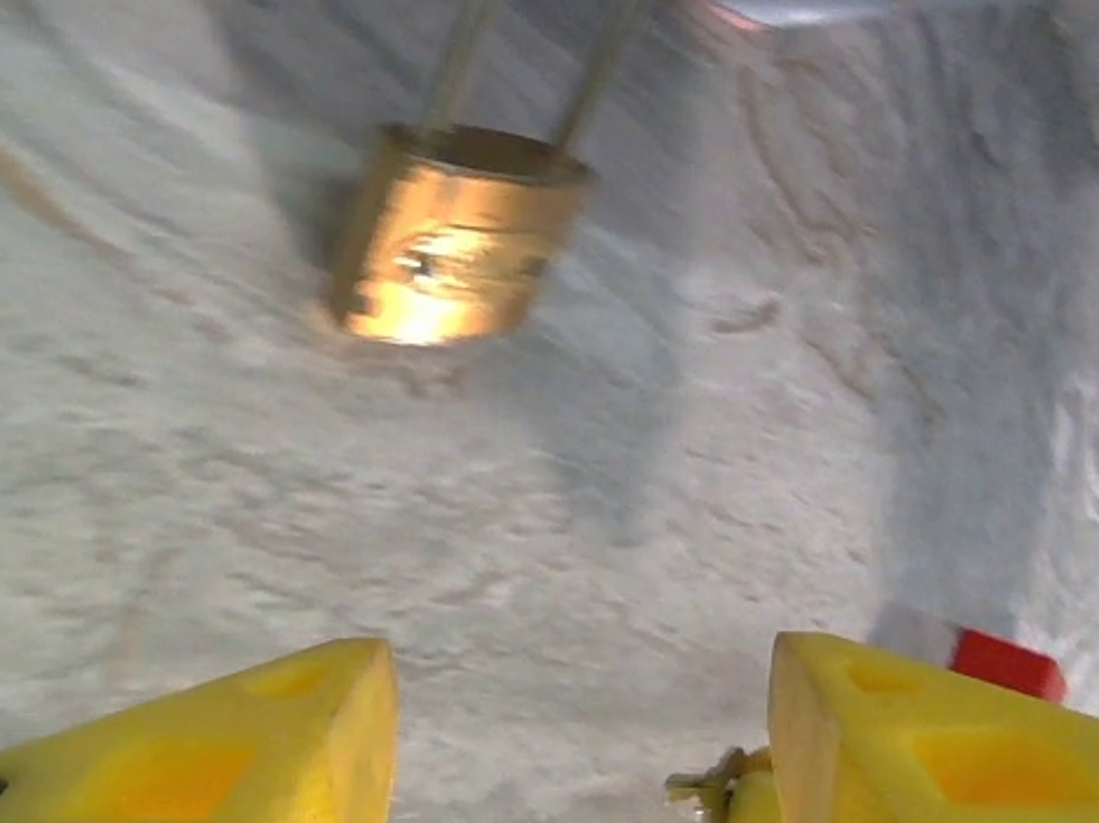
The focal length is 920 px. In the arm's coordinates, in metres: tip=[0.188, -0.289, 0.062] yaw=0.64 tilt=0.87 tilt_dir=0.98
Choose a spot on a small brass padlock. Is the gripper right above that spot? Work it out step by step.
Small brass padlock: at (464, 216)
Spot straight below the gripper: (317, 555)
Error right in the image: about 0.009 m
Error up in the image: about 0.046 m
Image right, in the arm's axes = (cos(yaw), sin(yaw)) = (cos(0.64), sin(0.64)) = (0.802, 0.597)
Image up, in the arm's axes = (-sin(yaw), cos(yaw)) = (-0.597, 0.802)
Move = error right * image right + error up * image up = 0.009 * (0.802, 0.597) + 0.046 * (-0.597, 0.802) = (-0.020, 0.042) m
Target = tip + move = (0.188, -0.289) + (-0.020, 0.042) = (0.168, -0.247) m
Length of the move = sqrt((-0.020)^2 + 0.042^2) = 0.047 m
Lined up (within 0.02 m)? 0.047 >= 0.02, so no
